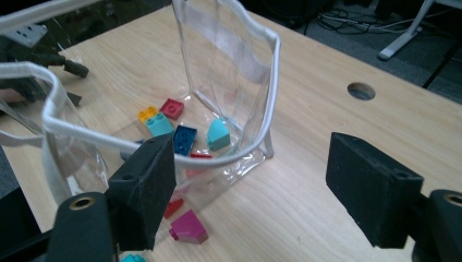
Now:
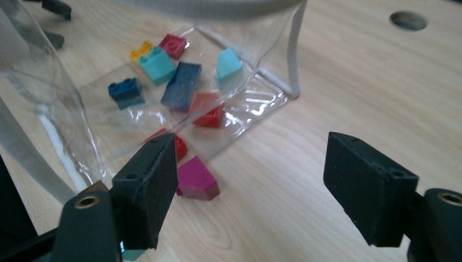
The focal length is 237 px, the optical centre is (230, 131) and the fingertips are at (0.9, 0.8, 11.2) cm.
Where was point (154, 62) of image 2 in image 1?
[157, 126]
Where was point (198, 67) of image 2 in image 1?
[194, 130]
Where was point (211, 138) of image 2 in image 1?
[203, 191]
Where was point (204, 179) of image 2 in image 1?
[196, 228]
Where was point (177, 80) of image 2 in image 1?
[175, 140]
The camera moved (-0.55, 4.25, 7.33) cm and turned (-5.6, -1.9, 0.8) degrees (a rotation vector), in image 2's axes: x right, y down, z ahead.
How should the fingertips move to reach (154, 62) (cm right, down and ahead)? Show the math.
Same point in image 1: (157, 126)
Lens distortion: small
With the camera's turn undone = (157, 126) rotated by (5.6, 1.9, -0.8) degrees = (165, 104)
Parallax in y = 104 - 62 = 42 px
Pixels from centre = 104 - 131 = -27 px
Depth = (focal length * move down - pixels from centre * move ahead) / parallax = (237 * 4.25 - (-27) * 7.33) / 42 = (1007.25 - (-197.91)) / 42 = 1205.16 / 42 = 28.7 cm
Right of the camera = (x - centre x) * depth / focal length = (154 - 230) * 28.7 / 237 = -9.2 cm
Down from the camera = (y - centre y) * depth / focal length = (62 - 131) * 28.7 / 237 = -8.4 cm
Offset = (right, down, depth) - fingertips = (-9.2, -8.4, 28.7) - (0.9, 0.8, 11.2) = (-10.1, -9.2, 17.5) cm
Between the fingers? no
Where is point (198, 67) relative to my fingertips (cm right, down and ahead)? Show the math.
Same point in image 1: (194, 130)
Lens distortion: small
With the camera's turn undone = (194, 130) rotated by (5.6, 1.9, -0.8) degrees = (202, 107)
Parallax in y = 107 - 67 = 40 px
Pixels from centre = 107 - 131 = -24 px
Depth = (focal length * move down - pixels from centre * move ahead) / parallax = (237 * 4.25 - (-24) * 7.33) / 40 = (1007.25 - (-175.92)) / 40 = 1183.17 / 40 = 29.6 cm
Right of the camera = (x - centre x) * depth / focal length = (198 - 230) * 29.6 / 237 = -4.0 cm
Down from the camera = (y - centre y) * depth / focal length = (67 - 131) * 29.6 / 237 = -8.0 cm
Offset = (right, down, depth) - fingertips = (-4.0, -8.0, 29.6) - (0.9, 0.8, 11.2) = (-4.9, -8.8, 18.4) cm
Between the fingers? no
